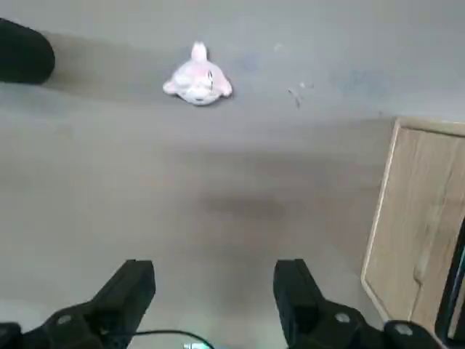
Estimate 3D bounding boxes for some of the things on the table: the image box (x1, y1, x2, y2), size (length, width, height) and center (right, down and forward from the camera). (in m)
- pink plush toy: [163, 42, 232, 105], [0.094, 0.092, 0.076], [-0.049, -0.151, 0.460] m

